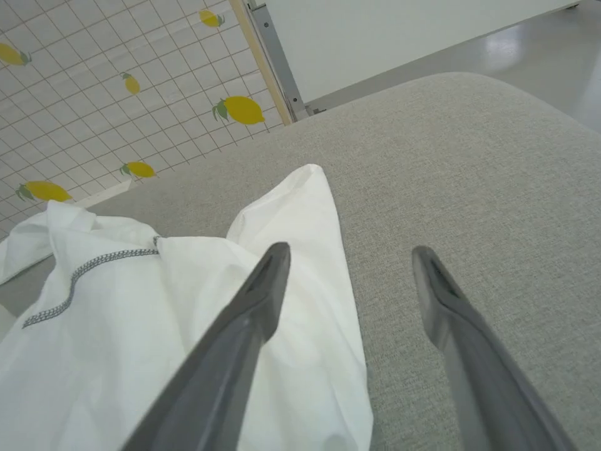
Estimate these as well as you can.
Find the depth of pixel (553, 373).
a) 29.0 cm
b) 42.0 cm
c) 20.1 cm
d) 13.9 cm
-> d) 13.9 cm
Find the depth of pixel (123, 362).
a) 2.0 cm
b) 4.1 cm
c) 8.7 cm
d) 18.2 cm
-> d) 18.2 cm
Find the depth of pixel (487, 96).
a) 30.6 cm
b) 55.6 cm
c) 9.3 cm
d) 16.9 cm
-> a) 30.6 cm
